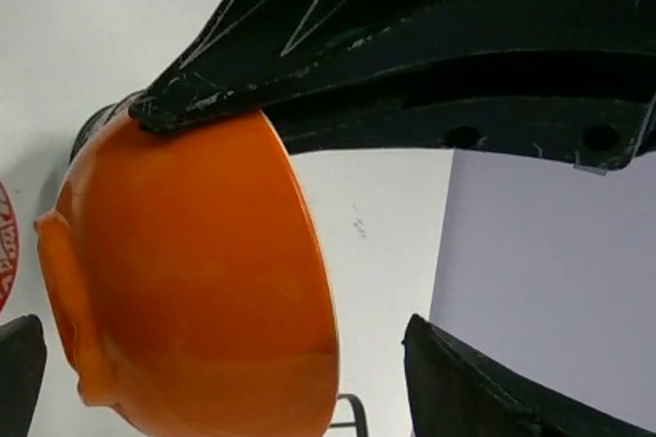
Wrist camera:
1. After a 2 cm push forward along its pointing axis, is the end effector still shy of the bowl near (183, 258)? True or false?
False.
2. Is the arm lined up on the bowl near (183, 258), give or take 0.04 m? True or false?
True.
